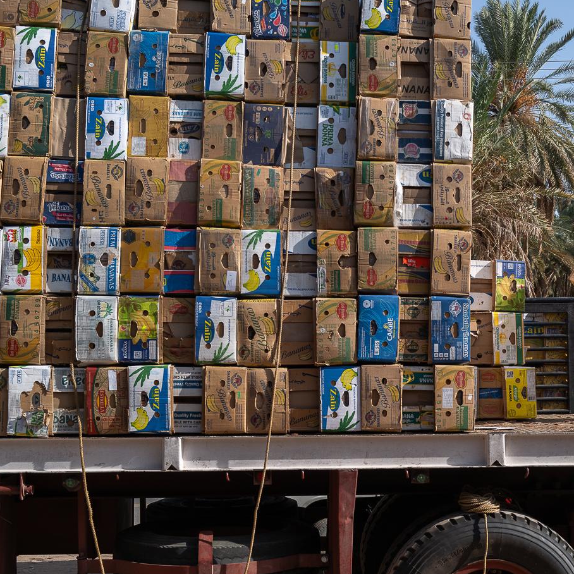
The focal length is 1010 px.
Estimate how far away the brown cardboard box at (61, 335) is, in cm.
503.9
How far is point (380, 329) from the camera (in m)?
5.090
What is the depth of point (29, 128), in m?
5.074
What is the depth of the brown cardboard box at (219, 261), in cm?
504.7
